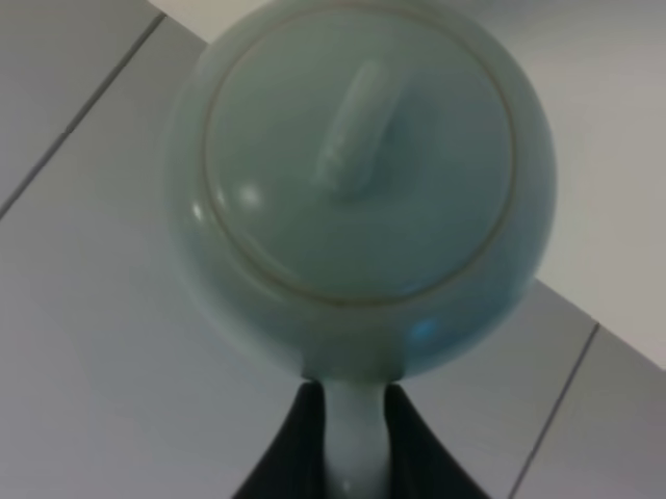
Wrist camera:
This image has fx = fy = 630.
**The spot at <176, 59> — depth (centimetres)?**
About 41.7 centimetres

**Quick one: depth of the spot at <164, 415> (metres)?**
About 0.386 metres

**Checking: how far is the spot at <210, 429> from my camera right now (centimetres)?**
About 38.8 centimetres

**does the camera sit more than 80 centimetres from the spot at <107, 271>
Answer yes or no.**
No

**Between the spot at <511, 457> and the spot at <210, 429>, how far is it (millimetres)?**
About 180 millimetres

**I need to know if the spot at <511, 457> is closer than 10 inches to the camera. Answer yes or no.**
No

